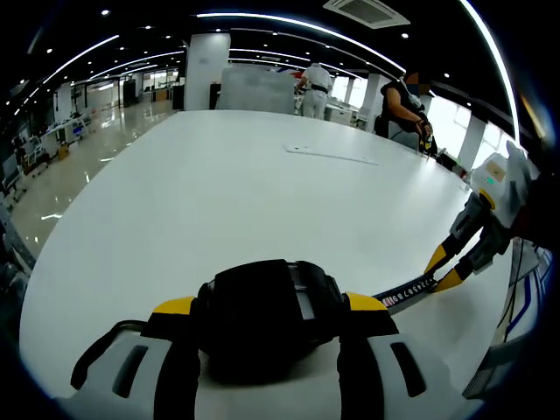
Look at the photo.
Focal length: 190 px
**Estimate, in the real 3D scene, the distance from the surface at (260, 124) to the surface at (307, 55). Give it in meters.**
Roughly 6.318 meters in a straight line.

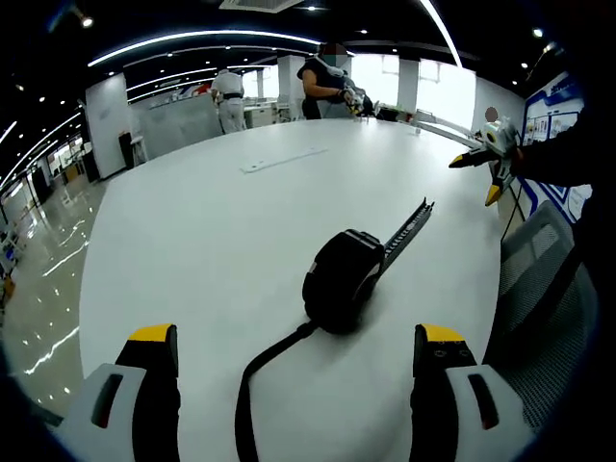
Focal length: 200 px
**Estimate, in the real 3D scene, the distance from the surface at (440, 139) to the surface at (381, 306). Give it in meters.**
Roughly 1.821 meters in a straight line.

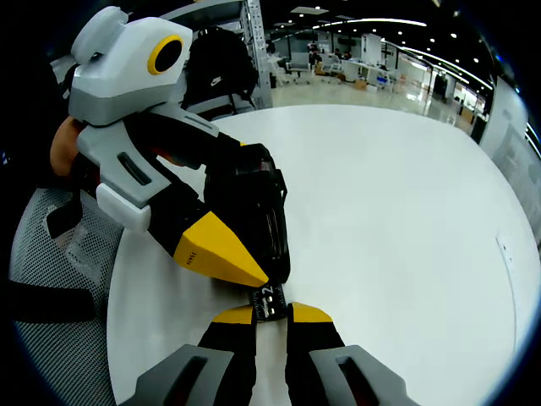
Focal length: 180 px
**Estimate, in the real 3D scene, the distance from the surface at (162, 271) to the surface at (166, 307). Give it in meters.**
Roughly 0.039 meters in a straight line.

